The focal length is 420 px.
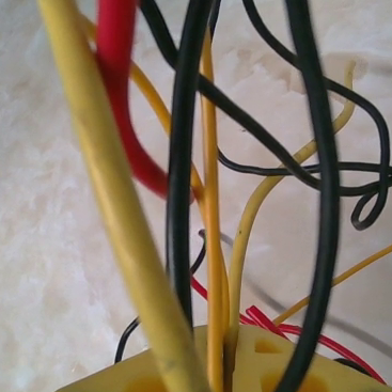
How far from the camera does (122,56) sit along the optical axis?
5.1cm

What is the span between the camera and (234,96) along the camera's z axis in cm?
22.4

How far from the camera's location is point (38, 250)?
261 millimetres

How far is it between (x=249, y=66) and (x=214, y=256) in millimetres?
168

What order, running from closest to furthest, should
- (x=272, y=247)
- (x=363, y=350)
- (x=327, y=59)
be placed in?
(x=363, y=350) → (x=272, y=247) → (x=327, y=59)

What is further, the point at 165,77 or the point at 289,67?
the point at 165,77

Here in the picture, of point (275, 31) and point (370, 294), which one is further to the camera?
point (275, 31)

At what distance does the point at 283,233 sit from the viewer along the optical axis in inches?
7.10

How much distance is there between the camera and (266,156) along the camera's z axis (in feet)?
0.65

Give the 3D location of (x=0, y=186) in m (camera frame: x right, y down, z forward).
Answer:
(-0.139, -0.007, 0.309)

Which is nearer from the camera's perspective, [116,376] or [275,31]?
[116,376]

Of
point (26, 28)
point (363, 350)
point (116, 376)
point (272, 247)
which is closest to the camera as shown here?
point (116, 376)

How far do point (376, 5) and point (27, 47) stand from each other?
11.52 inches

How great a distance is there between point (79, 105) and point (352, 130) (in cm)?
15.9

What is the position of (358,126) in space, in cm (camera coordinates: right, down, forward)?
(7.1, -3.1, 17.9)

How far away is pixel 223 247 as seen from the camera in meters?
0.19

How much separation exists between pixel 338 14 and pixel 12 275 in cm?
24.0

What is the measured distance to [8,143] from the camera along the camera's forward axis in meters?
0.33

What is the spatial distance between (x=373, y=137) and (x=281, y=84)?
0.06 m

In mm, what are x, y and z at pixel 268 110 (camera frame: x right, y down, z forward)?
(37, -43, 209)

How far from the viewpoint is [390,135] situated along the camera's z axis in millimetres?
171

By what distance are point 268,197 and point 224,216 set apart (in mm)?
23

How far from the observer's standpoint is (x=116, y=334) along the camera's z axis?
8.17 inches
